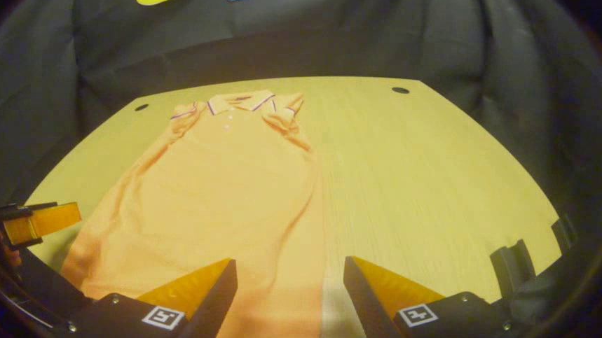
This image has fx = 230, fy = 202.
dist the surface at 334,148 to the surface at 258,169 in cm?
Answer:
12.6
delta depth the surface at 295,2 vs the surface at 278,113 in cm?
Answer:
15.0
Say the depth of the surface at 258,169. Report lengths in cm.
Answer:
32.3
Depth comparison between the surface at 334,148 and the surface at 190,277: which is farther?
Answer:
surface at 334,148
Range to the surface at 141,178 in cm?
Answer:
30.2
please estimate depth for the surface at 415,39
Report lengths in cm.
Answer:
59.6
